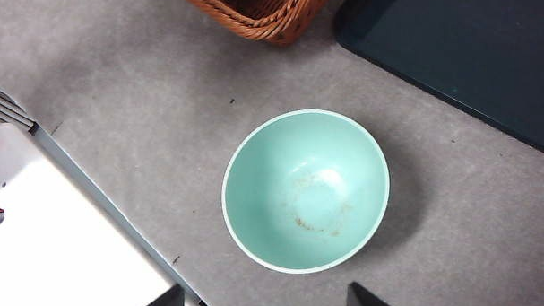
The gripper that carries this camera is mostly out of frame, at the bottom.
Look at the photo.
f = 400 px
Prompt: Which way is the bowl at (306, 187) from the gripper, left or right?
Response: right

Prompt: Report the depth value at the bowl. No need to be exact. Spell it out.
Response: thirteen inches

